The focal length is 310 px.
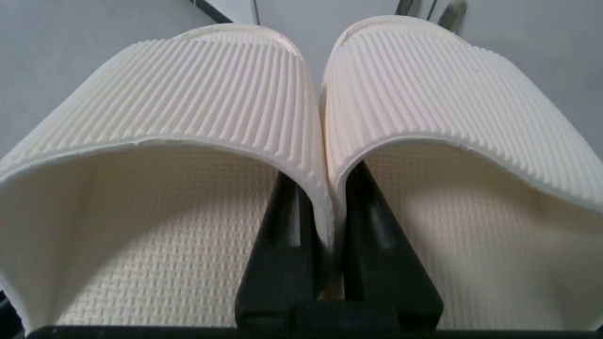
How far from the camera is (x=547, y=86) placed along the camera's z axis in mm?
283

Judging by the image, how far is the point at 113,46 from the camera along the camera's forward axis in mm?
1342

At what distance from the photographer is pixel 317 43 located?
480 millimetres
